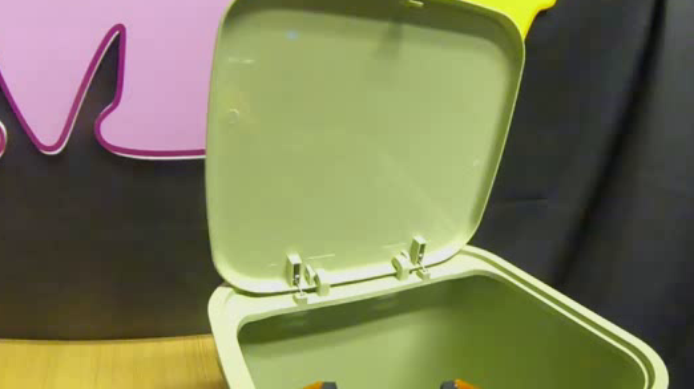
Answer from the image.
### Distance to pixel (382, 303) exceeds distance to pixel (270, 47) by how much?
107 mm

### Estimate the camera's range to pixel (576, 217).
682 mm

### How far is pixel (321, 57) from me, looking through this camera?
215 mm

